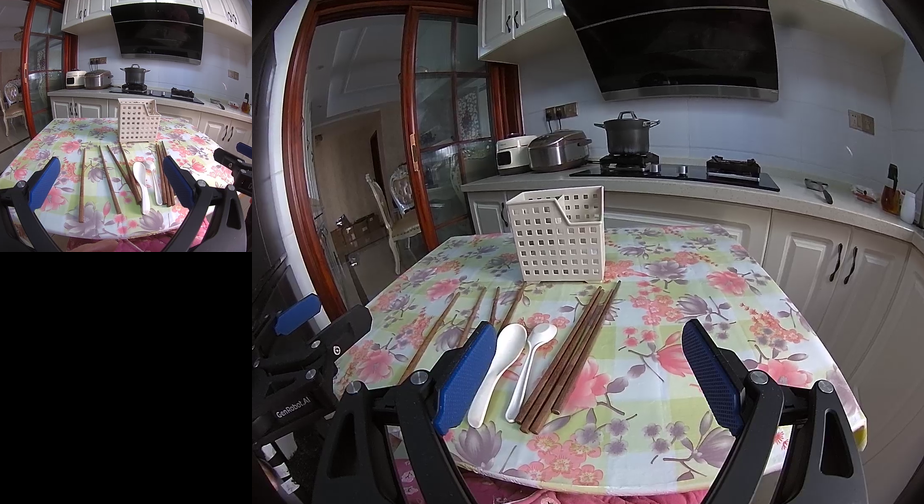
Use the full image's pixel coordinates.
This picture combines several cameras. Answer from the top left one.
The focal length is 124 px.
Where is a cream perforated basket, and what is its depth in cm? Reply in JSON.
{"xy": [137, 121], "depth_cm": 41.4}
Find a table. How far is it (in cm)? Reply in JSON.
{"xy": [48, 131], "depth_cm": 52.2}
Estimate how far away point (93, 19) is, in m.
1.00
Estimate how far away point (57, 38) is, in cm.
133.8
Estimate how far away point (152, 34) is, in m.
0.96
